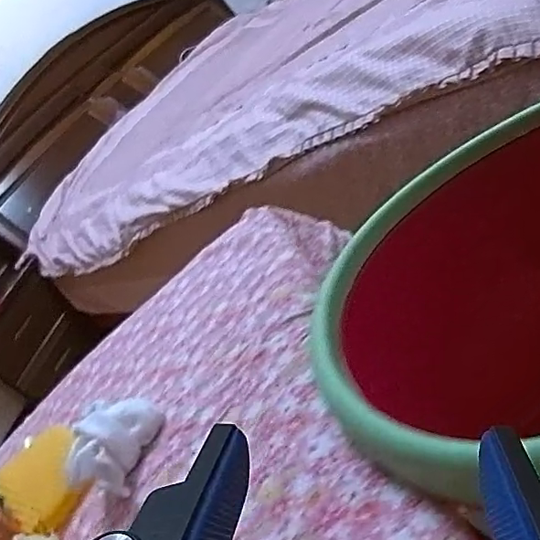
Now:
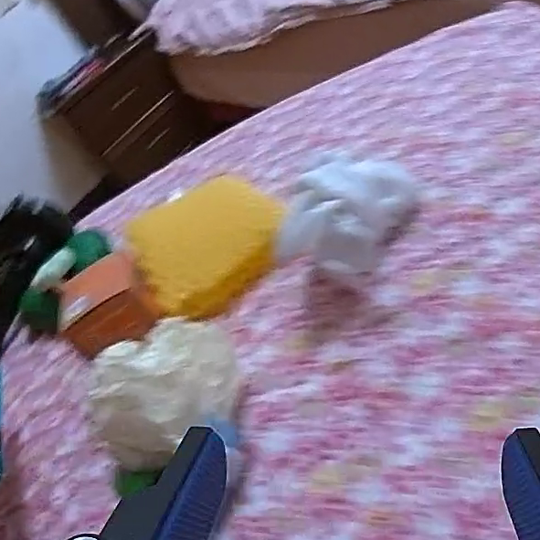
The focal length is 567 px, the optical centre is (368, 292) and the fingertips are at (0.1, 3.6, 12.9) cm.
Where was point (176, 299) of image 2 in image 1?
[31, 524]
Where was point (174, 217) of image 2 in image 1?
[24, 462]
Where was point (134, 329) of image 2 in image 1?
out of view
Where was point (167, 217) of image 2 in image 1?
[20, 463]
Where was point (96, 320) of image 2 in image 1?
out of view
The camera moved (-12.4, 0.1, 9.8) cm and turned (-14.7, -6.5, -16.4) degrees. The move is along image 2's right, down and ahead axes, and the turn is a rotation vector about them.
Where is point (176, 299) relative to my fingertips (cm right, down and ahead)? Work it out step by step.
Same point in image 1: (31, 524)
Lens distortion: too large to triangulate
Depth by eye ≈ 27.0 cm
Right of the camera ≈ -9.5 cm
Down from the camera ≈ 0.4 cm
From the fingertips = (right, down, depth) - fingertips = (-9.5, 0.4, 27.0) - (0.1, 3.6, 12.9) = (-9.6, -3.2, 14.1) cm
Between the fingers? no
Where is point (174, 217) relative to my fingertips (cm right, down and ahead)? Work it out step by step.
Same point in image 1: (24, 462)
Lens distortion: too large to triangulate
Depth by eye ≈ 30.1 cm
Right of the camera ≈ -10.8 cm
Down from the camera ≈ -4.2 cm
From the fingertips = (right, down, depth) - fingertips = (-10.8, -4.2, 30.1) - (0.1, 3.6, 12.9) = (-10.9, -7.8, 17.2) cm
Between the fingers? no
